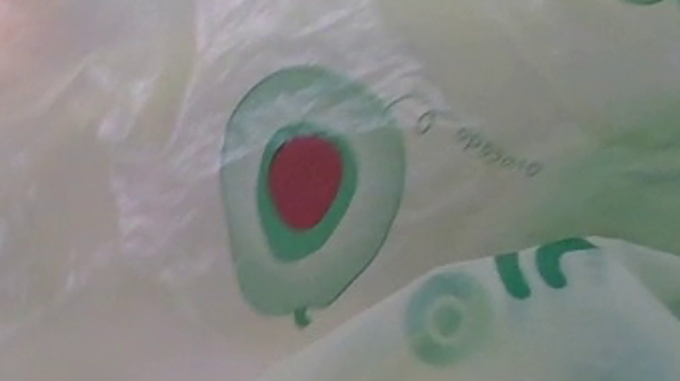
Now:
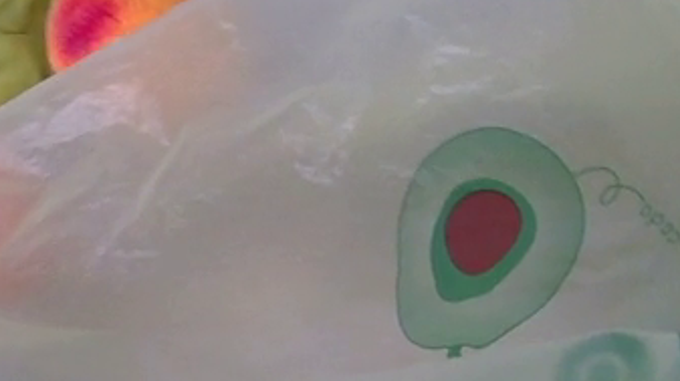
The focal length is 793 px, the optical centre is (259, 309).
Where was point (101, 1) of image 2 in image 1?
out of view
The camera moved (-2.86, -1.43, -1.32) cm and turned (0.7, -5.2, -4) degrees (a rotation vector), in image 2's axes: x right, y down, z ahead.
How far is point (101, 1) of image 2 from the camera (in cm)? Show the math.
Same point in image 1: out of view, so can't triangulate
Depth by eye ≈ 24.7 cm
